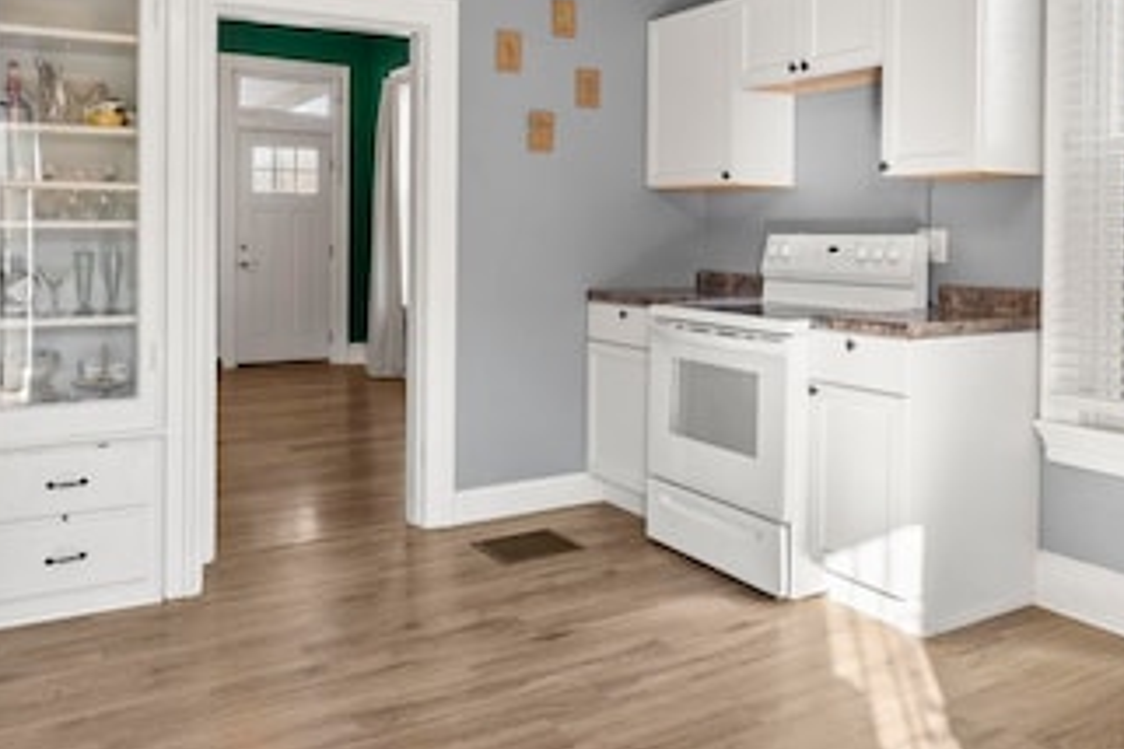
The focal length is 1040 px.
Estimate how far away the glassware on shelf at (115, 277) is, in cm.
343.2
